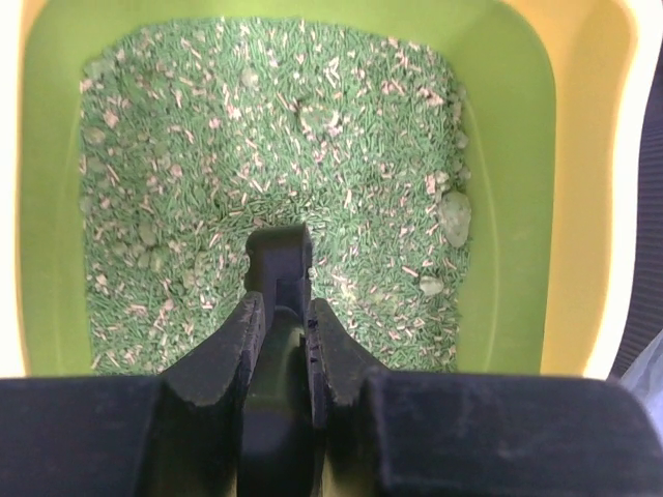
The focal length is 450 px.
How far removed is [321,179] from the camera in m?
0.274

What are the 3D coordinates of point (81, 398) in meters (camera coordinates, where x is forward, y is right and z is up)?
(0.032, -0.019, -0.012)

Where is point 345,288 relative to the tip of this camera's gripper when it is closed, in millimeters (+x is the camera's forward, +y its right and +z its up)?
(145, 25, -7)

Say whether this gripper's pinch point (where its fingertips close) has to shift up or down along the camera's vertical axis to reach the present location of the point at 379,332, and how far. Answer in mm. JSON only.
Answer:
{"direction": "down", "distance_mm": 38}

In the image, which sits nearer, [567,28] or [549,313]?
[567,28]

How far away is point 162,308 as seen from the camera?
0.856 feet

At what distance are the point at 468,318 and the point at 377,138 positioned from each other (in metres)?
0.135

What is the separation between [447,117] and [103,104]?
0.674ft

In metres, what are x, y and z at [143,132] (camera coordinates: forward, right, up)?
(0.240, -0.105, 0.065)

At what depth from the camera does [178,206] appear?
0.251m

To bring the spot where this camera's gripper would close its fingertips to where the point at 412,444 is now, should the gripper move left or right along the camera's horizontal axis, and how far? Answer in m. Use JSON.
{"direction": "right", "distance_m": 0.022}

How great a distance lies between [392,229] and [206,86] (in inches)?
5.52

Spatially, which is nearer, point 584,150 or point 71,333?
point 584,150

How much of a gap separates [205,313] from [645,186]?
28.8 centimetres

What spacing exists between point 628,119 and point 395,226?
0.445ft

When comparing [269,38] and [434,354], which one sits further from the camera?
[434,354]

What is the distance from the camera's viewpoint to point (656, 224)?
28.5 centimetres

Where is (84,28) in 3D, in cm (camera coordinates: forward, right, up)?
(20.4, -11.9, 10.6)

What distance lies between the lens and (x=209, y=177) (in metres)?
0.253

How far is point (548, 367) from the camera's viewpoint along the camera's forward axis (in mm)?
242

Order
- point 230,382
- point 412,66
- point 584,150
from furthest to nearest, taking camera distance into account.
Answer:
point 412,66 > point 584,150 > point 230,382

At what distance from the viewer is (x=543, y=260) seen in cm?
25.4

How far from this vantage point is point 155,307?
260mm

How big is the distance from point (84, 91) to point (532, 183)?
0.251 m

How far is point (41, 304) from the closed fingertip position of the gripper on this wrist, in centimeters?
12.3

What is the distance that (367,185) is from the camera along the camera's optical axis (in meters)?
0.283

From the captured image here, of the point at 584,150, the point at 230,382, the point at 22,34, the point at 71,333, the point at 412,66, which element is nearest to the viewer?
the point at 230,382
